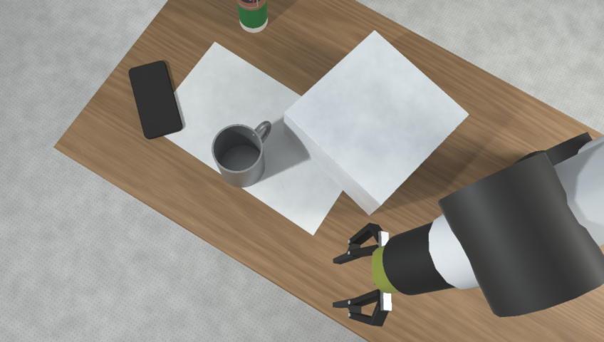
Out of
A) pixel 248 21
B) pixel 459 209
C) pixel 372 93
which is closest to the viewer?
pixel 459 209

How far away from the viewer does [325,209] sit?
2.648ft

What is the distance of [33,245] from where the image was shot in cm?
144.6

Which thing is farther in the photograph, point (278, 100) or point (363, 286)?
point (278, 100)

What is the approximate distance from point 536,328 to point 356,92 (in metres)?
0.488

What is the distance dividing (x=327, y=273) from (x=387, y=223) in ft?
0.442

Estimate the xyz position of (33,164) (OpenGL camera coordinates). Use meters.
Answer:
(-0.864, 0.022, -1.509)

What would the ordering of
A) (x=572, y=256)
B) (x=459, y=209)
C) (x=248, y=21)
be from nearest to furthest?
(x=572, y=256)
(x=459, y=209)
(x=248, y=21)

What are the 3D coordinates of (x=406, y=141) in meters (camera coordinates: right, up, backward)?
(0.164, 0.047, -0.740)

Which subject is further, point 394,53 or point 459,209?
point 394,53

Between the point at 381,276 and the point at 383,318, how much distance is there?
0.184 ft

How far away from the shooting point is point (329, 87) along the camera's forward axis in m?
0.758

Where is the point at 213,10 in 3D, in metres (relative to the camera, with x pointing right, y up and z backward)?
(-0.169, 0.306, -0.894)

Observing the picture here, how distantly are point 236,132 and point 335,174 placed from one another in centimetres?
17.6

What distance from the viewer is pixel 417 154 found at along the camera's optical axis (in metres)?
0.735

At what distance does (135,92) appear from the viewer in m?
0.837

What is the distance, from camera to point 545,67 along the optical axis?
1.678m

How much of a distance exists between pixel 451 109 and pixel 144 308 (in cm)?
109.8

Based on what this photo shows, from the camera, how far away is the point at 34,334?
1.382 meters

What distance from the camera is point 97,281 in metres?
1.427

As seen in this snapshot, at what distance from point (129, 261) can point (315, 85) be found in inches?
38.43

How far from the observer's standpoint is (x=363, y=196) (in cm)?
74.8

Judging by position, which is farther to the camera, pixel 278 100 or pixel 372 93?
pixel 278 100
